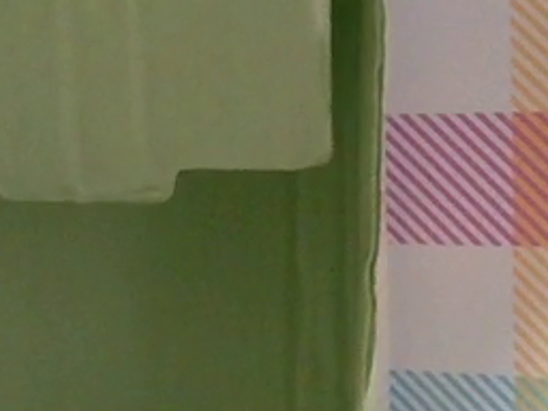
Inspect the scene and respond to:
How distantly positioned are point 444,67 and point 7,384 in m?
0.446

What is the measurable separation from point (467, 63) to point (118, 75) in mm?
485

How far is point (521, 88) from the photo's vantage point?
52.8 cm

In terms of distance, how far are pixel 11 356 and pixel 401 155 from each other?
44.1 cm

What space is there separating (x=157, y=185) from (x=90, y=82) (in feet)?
0.038

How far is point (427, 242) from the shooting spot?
0.562 m

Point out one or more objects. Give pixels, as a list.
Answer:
- upright panel (360, 63)

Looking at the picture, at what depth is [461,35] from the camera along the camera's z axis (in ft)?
1.757

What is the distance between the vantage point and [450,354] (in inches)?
22.33

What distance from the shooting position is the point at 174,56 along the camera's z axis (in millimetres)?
79

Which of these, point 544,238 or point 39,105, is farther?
point 544,238

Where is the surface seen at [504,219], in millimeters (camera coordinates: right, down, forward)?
(151, 9, 543)

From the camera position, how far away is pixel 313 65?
7.8 centimetres

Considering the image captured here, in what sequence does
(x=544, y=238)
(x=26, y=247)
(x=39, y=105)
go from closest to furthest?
(x=39, y=105) < (x=26, y=247) < (x=544, y=238)

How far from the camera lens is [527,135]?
53.0 centimetres

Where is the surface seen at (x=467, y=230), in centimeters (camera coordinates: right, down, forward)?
(12.9, 1.6, 55.2)

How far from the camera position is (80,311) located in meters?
0.137
